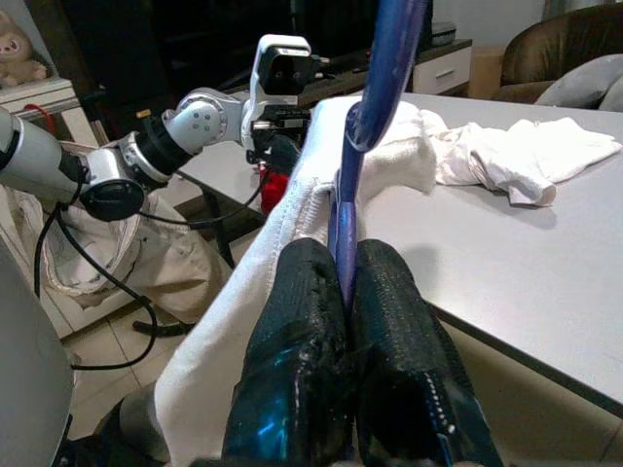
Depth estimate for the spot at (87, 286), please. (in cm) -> It's roughly 84 centimetres from the lens.
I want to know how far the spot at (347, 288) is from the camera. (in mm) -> The spot at (347, 288) sits about 78 millimetres away.
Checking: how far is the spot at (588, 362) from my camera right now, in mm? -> Its depth is about 320 millimetres.
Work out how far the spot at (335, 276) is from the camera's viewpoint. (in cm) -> The spot at (335, 276) sits about 8 centimetres away.
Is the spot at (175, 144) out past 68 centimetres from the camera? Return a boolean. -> false
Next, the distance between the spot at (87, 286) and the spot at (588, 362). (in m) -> About 0.89 metres, straight-line.
